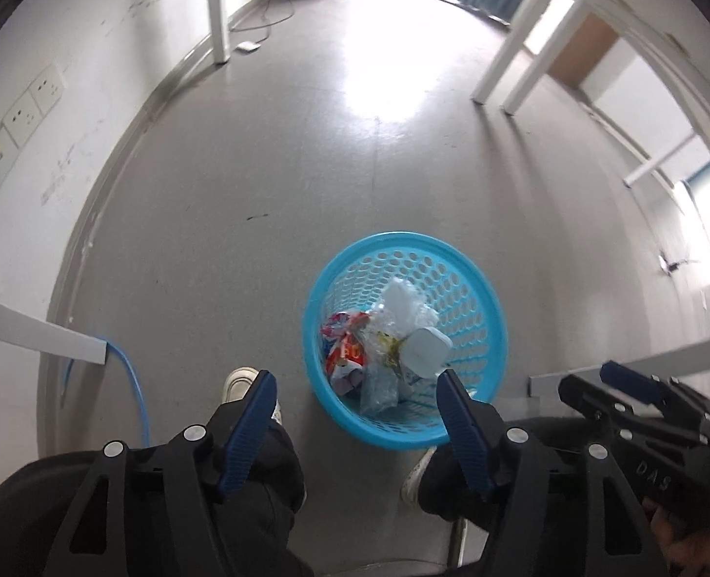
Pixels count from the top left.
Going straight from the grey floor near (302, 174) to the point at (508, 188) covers 0.637 meters.
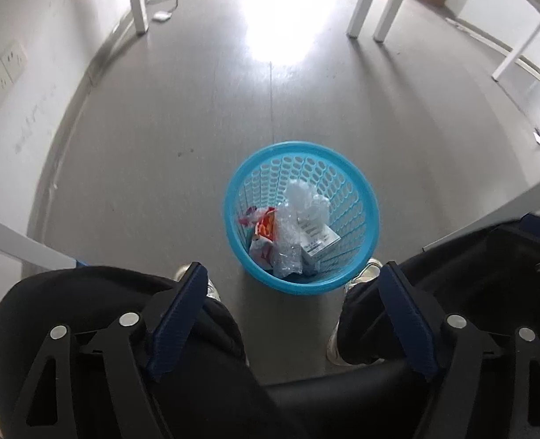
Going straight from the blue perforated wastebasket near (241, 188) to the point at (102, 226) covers 0.461 meters.
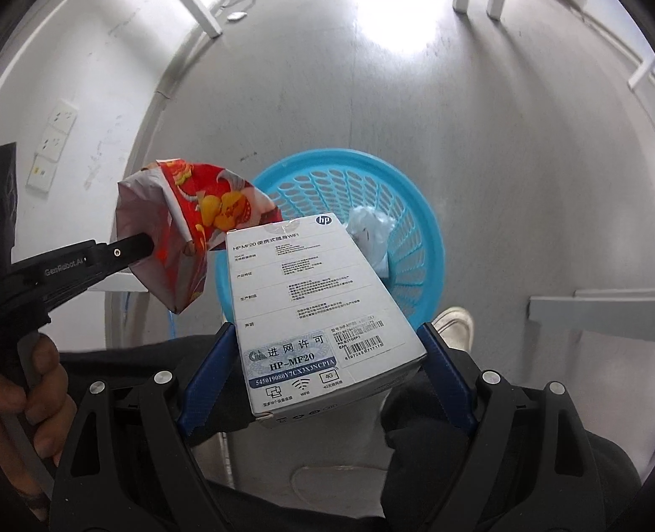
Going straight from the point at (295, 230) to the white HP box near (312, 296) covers 0.052 meters.
